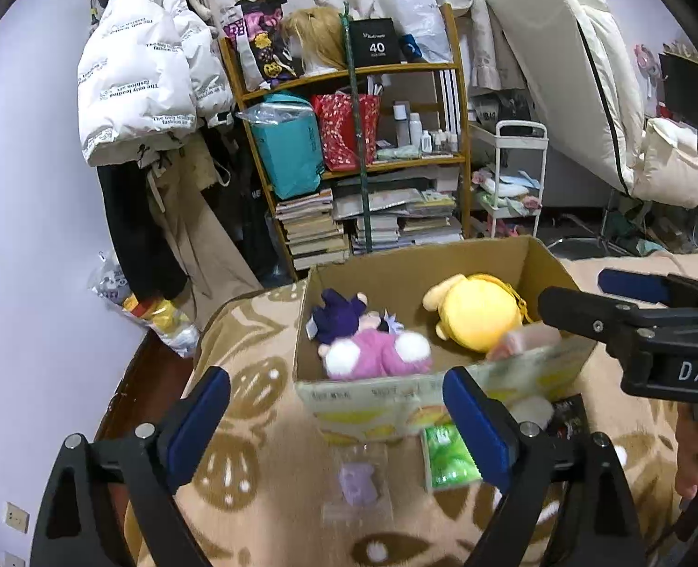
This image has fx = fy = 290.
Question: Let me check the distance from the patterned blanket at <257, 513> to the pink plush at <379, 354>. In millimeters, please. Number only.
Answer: 197

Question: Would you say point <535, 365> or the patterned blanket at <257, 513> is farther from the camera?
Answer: patterned blanket at <257, 513>

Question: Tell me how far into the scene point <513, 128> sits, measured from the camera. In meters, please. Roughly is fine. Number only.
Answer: 0.64

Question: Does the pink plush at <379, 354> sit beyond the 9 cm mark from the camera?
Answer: Yep

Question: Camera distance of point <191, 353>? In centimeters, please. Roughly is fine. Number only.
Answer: 96

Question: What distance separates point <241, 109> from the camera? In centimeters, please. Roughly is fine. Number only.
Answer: 70

